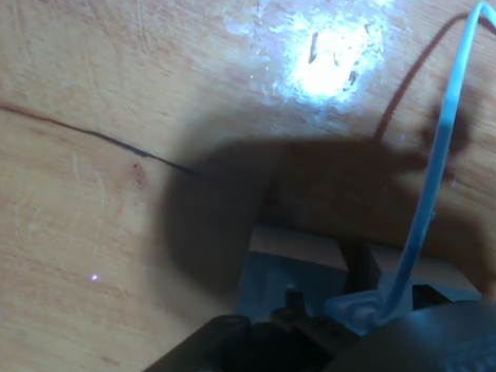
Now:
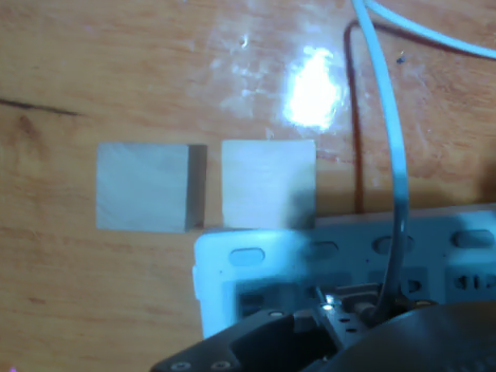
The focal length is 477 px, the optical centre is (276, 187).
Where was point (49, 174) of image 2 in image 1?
[153, 233]
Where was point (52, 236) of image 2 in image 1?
[142, 297]
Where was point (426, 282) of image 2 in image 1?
out of view
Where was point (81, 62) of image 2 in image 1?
[218, 120]
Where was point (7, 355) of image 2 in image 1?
out of view
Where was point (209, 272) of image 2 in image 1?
out of view
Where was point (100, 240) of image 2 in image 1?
[195, 312]
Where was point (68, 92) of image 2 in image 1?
[195, 149]
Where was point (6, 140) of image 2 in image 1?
[112, 185]
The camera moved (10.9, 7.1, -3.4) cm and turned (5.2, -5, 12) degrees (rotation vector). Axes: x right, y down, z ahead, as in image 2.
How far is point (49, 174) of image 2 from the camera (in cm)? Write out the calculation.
Match in image 1: (153, 233)
Lens distortion: small
Without the rotation = (153, 233) rotated by (-5.2, 5, -12) degrees = (211, 296)
Parallax in x = 211 − 49 = 162 px
Pixels from centre = 211 − 276 = -65 px
Depth = (focal length × move right − pixels from centre × move ahead) / parallax = (477 × 10.9 − (-65) × (-3.4)) / 162 = (5199.3 − 221) / 162 = 4978.3 / 162 = 30.7 cm
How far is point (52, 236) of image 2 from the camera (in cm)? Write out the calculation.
Match in image 1: (142, 297)
Lens distortion: small
Without the rotation = (142, 297) rotated by (-5.2, 5, -12) degrees = (213, 363)
Parallax in x = 213 − 52 = 161 px
Pixels from centre = 213 − 276 = -63 px
Depth = (focal length × move right − pixels from centre × move ahead) / parallax = (477 × 10.9 − (-63) × (-3.4)) / 161 = (5199.3 − 214.2) / 161 = 4985.1 / 161 = 31.0 cm
